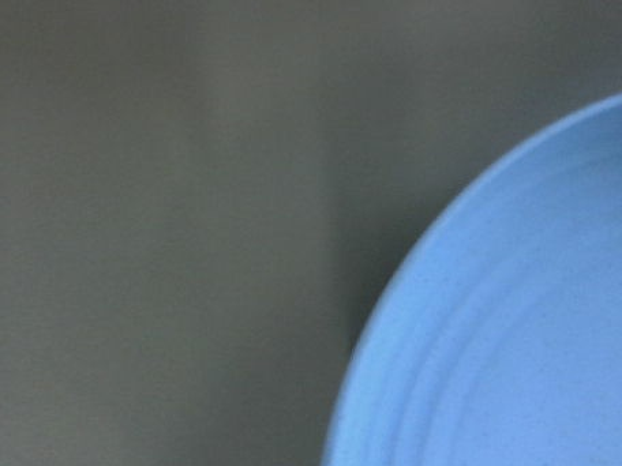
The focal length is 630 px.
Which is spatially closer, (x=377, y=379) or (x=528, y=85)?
(x=377, y=379)

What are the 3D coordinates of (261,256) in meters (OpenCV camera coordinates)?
(-0.017, 0.008, 0.211)

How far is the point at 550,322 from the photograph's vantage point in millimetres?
211

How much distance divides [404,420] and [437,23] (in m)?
0.13

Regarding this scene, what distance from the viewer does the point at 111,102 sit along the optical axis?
204 millimetres

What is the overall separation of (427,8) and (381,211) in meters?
0.07

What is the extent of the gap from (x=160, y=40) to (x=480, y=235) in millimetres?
121

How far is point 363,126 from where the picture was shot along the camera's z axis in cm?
21.7

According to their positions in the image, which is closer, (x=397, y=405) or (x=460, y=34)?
(x=397, y=405)

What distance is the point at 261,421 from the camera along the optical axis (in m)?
0.21

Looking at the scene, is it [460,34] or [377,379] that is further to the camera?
[460,34]

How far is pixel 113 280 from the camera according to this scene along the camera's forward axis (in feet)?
0.67

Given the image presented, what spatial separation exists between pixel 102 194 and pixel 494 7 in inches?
5.88

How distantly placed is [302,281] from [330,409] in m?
0.04

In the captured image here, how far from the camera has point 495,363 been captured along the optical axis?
20.6cm

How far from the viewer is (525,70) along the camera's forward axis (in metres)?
0.23

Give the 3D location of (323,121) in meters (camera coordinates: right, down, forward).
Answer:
(0.004, -0.038, 0.215)

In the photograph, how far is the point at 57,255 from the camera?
202 millimetres

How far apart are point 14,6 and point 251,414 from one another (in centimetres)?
15.6

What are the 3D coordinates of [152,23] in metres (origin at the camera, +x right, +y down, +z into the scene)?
(-0.053, -0.070, 0.205)

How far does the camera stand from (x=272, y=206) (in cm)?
21.2
